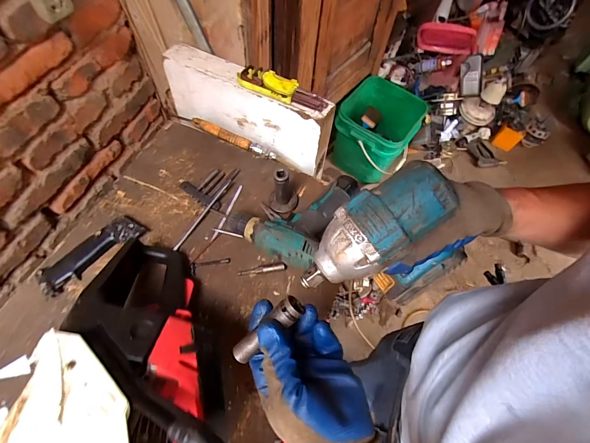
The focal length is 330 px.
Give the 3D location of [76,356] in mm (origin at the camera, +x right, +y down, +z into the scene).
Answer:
(-221, 136, 330)

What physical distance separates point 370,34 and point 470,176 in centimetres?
85.2

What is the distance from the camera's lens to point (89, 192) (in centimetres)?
81.5

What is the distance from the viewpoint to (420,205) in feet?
0.820

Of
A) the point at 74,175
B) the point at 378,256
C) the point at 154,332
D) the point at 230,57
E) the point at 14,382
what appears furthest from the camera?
the point at 230,57

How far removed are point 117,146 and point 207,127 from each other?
1.121ft

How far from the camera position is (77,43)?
0.657 meters

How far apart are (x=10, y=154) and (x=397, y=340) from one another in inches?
30.04

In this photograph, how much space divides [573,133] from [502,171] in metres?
0.435

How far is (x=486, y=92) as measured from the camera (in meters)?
1.555

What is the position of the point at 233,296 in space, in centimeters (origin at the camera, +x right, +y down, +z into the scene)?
(-10.3, 12.4, 54.3)

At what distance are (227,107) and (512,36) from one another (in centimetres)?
182.5

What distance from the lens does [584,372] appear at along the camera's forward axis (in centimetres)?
21.0

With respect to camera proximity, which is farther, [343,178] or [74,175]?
[74,175]

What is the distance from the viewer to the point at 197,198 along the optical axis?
619 millimetres

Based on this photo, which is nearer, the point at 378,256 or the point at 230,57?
the point at 378,256

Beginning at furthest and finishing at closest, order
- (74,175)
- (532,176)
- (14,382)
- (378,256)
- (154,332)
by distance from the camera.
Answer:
(532,176)
(74,175)
(14,382)
(154,332)
(378,256)

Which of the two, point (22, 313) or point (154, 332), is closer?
point (154, 332)

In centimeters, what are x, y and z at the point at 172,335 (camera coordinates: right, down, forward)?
(-14.6, 13.6, 39.0)

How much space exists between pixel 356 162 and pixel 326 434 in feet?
4.345

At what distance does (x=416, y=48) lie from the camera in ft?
6.308

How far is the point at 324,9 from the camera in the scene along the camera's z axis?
2.974ft

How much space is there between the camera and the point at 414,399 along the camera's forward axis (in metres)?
0.370
